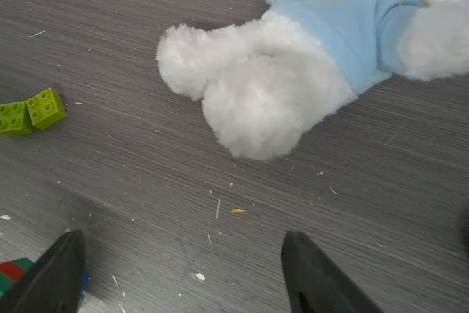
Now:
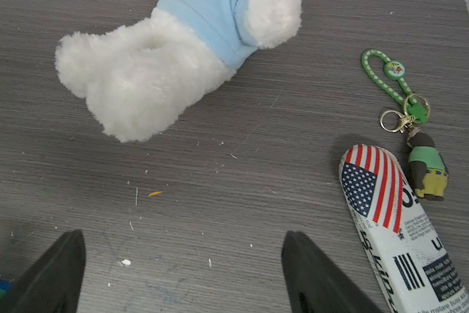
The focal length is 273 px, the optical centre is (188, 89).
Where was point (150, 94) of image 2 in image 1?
[288, 114]
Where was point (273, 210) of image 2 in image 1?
[377, 267]
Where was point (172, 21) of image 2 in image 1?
[294, 28]
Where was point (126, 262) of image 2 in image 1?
[200, 277]
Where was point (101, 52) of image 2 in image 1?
[208, 50]
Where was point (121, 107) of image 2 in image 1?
[253, 122]
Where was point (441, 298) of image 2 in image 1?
out of view
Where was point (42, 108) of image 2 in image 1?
[131, 94]
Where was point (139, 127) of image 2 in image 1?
[266, 147]
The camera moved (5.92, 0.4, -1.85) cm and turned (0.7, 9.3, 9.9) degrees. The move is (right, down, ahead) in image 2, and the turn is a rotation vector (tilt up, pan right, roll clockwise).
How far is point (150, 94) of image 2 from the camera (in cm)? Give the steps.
Same point in image 1: (288, 114)
Lens distortion: small
Corrected for the turn = (288, 114) rotated by (-0.7, -9.3, -9.9) degrees = (243, 103)
Disparity in x = 243 - 150 = 93 px
Pixels from centre = 243 - 188 = 55 px
Depth = (focal length * move right - pixels from centre * move ahead) / disparity = (273 * 5.92 - 55 * (-1.85)) / 93 = (1616.16 - (-101.75)) / 93 = 1717.91 / 93 = 18.5 cm
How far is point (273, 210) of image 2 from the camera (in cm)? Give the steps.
Same point in image 1: (377, 267)
Lens distortion: small, but non-square pixels can throw off triangulation
Estimated depth ≈ 27.5 cm
